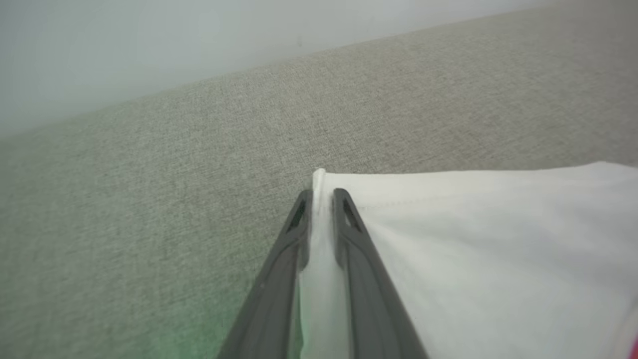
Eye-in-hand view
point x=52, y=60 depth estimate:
7.7 in
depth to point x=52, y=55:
7.6 in
